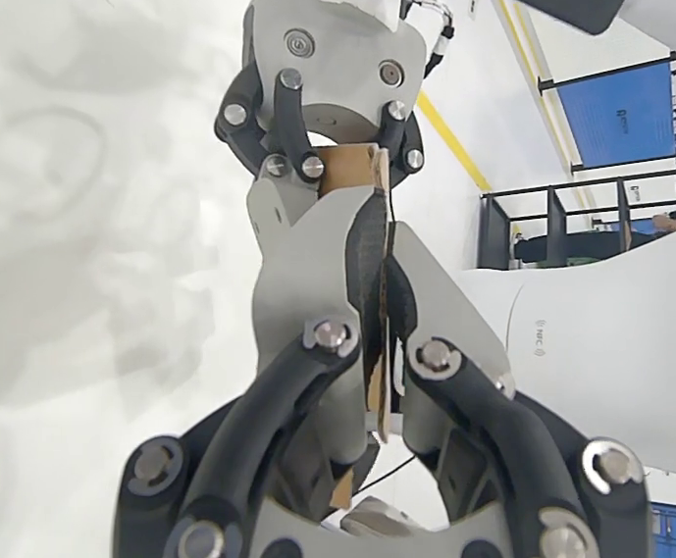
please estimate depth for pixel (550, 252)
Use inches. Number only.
90.5
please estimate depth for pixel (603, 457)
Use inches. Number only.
2.9
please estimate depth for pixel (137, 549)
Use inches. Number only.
2.7
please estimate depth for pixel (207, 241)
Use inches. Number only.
15.4
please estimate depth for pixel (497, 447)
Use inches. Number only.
2.9
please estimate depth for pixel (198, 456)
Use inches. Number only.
3.2
